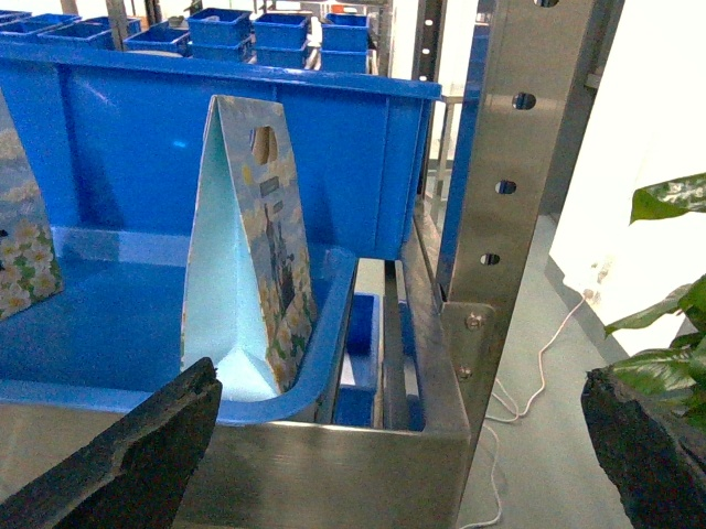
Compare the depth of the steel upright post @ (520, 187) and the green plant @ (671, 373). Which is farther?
the green plant
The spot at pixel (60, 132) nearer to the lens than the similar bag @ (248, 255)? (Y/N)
N
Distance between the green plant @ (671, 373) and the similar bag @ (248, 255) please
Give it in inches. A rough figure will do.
approx. 34 inches
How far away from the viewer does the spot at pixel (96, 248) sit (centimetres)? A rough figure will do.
approx. 43 centimetres
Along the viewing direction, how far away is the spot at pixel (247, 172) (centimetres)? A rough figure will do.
approx. 23 centimetres
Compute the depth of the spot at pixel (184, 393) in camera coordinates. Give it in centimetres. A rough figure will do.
approx. 8 centimetres
